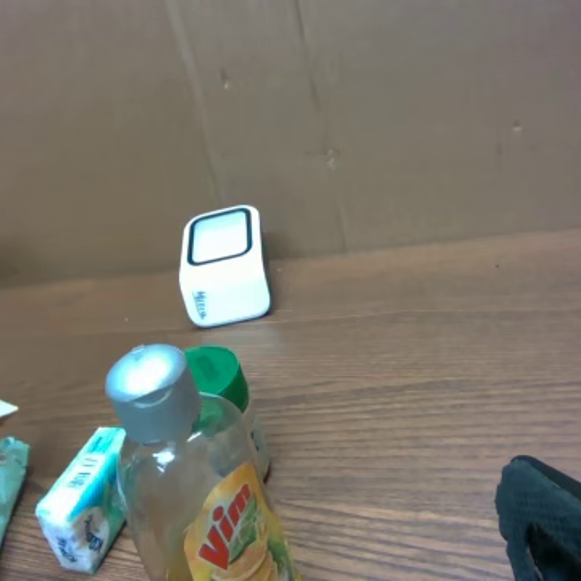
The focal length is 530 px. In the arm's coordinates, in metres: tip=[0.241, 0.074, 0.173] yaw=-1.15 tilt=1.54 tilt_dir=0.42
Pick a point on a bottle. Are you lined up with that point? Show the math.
Bottle: at (205, 525)
Spot straight below the gripper: below the picture
Error right in the picture ≈ -0.039 m
Error up in the picture ≈ 0.068 m
Picture right, in the arm's axes = (cos(yaw), sin(yaw)) = (cos(-1.15), sin(-1.15)) = (0.408, -0.913)
Picture up, in the arm's axes = (-sin(yaw), cos(yaw)) = (0.913, 0.408)
Move = error right · picture right + error up · picture up = -0.039 · (0.408, -0.913) + 0.068 · (0.913, 0.408) = (0.046, 0.063) m
Goal = tip + move = (0.241, 0.074) + (0.046, 0.063) = (0.287, 0.137) m
Distance to move = √(0.046² + 0.063²) = 0.078 m
Lined up (within 0.02 m)? 0.078 ≥ 0.02, so no
